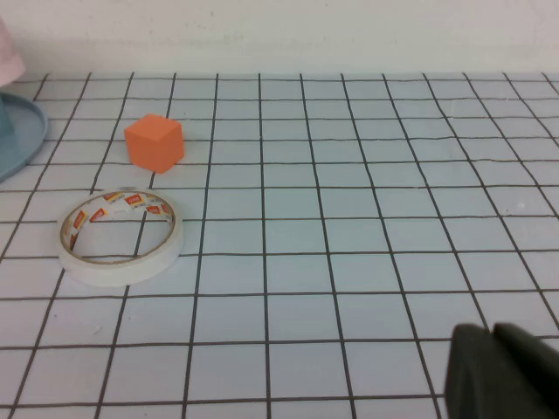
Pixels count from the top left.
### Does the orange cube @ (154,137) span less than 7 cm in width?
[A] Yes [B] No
[A]

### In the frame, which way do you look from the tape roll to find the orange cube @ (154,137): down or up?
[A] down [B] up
[B]

